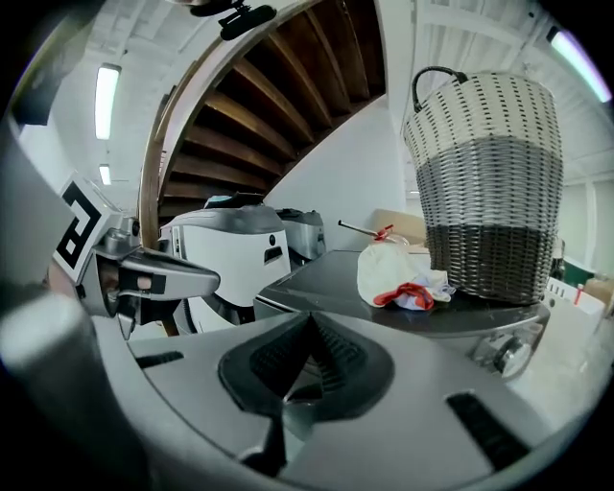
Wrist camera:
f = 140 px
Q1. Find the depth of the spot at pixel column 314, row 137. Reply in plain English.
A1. Looking through the camera, the spot at pixel column 314, row 137 is about 150.2 cm away.

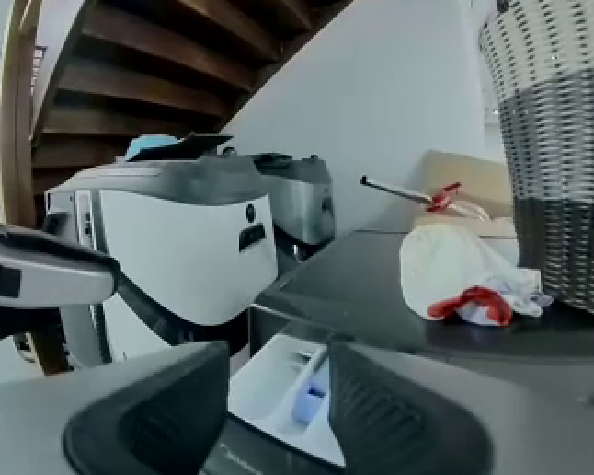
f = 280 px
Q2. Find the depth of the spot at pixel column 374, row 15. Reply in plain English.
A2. Looking through the camera, the spot at pixel column 374, row 15 is about 135.5 cm away.

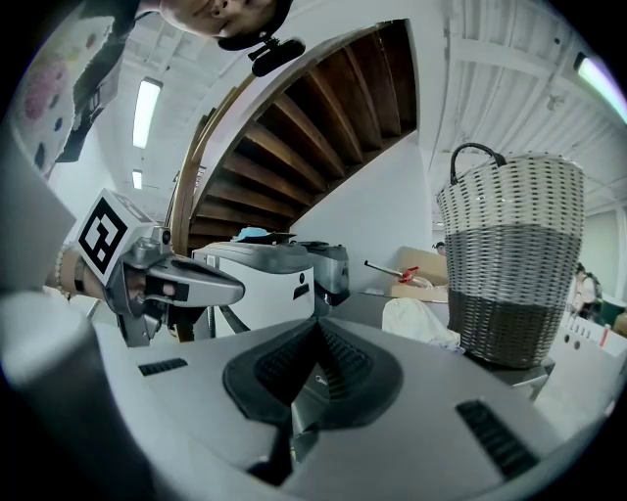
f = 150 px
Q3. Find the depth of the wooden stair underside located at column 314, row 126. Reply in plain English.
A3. Looking through the camera, the wooden stair underside located at column 314, row 126 is about 103.9 cm away.

